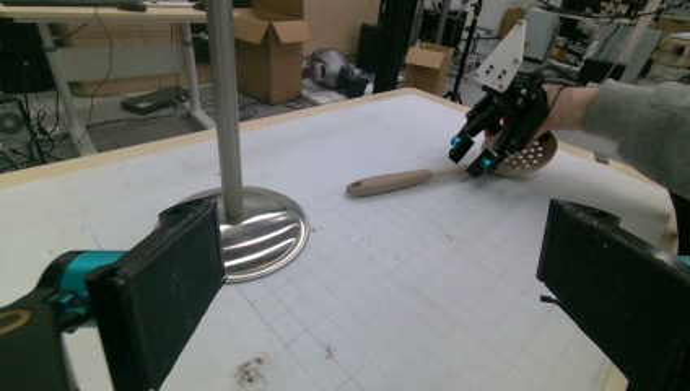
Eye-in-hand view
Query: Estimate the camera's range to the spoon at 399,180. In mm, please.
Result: around 444 mm
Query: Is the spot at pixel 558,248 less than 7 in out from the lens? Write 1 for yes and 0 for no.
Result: 1
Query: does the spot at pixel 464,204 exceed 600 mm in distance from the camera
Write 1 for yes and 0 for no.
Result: 0
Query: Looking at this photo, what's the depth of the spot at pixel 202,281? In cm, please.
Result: around 7.8 cm
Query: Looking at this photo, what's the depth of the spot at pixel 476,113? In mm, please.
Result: around 491 mm
